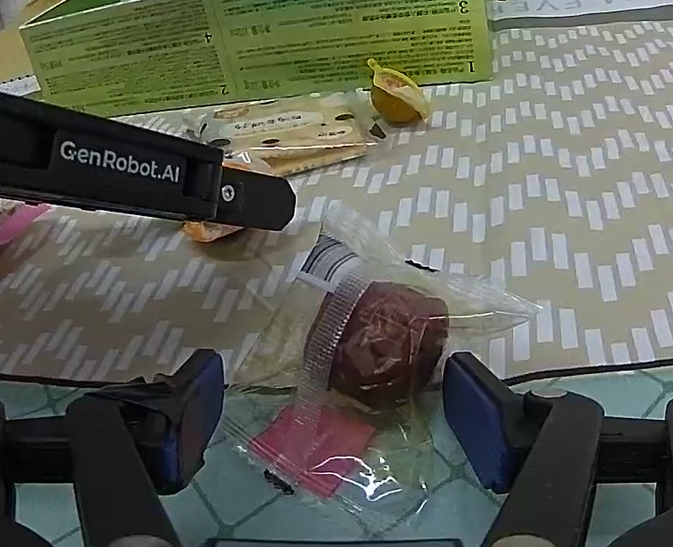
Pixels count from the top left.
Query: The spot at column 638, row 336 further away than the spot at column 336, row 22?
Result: Nope.
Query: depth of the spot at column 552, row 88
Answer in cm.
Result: 29.6 centimetres.
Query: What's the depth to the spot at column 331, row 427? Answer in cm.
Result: 15.0 centimetres.
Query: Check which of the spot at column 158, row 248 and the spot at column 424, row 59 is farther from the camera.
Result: The spot at column 424, row 59.
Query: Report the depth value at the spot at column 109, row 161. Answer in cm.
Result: 13.7 centimetres.
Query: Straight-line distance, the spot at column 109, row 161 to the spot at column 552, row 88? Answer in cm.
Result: 23.1 centimetres.
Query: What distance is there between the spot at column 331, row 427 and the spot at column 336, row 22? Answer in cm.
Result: 22.8 centimetres.
